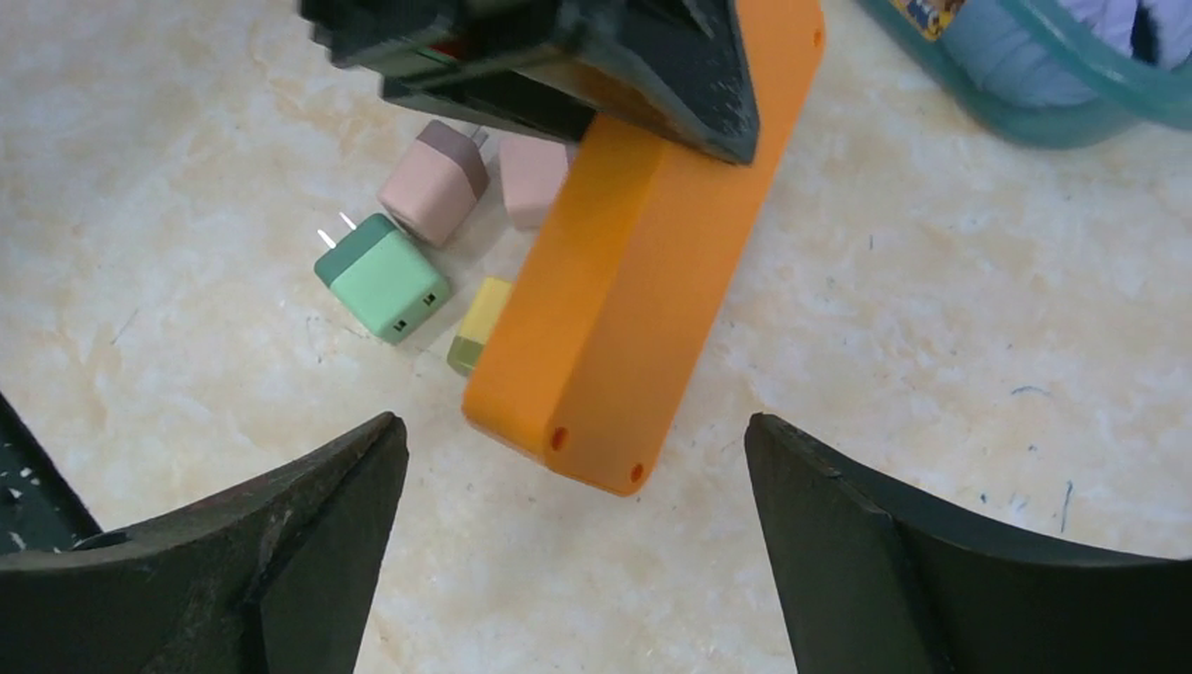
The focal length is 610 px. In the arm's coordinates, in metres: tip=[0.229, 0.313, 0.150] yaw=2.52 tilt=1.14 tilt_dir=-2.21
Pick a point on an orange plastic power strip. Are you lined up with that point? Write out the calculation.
Orange plastic power strip: at (593, 347)
Going straight down, the gripper lands at: (580, 424)
Offset right in the image ≈ 0.003 m
Offset up in the image ≈ 0.015 m
Image right, in the arm's axes = (cos(yaw), sin(yaw)) = (cos(2.52), sin(2.52)) = (-0.813, 0.582)
Image up, in the arm's axes = (-sin(yaw), cos(yaw)) = (-0.582, -0.813)
Move = offset right * image right + offset up * image up = 0.003 * (-0.813, 0.582) + 0.015 * (-0.582, -0.813) = (-0.011, -0.010) m
Target = tip + move = (0.229, 0.313) + (-0.011, -0.010) = (0.218, 0.303) m
Distance to move = sqrt((-0.011)^2 + (-0.010)^2) = 0.015 m
Lined up (within 0.02 m)? 0.015 < 0.02, so yes
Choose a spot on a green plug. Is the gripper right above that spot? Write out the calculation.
Green plug: at (374, 270)
Going straight down, the gripper lands at: (580, 424)
Offset right in the image ≈ -0.090 m
Offset up in the image ≈ 0.082 m
Image right, in the arm's axes = (cos(yaw), sin(yaw)) = (cos(2.52), sin(2.52)) = (-0.813, 0.582)
Image up, in the arm's axes = (-sin(yaw), cos(yaw)) = (-0.582, -0.813)
Move = offset right * image right + offset up * image up = -0.090 * (-0.813, 0.582) + 0.082 * (-0.582, -0.813) = (0.025, -0.119) m
Target = tip + move = (0.229, 0.313) + (0.025, -0.119) = (0.254, 0.194) m
Distance to move = sqrt(0.025^2 + (-0.119)^2) = 0.122 m
Lined up (within 0.02 m)? 0.122 >= 0.02, so no
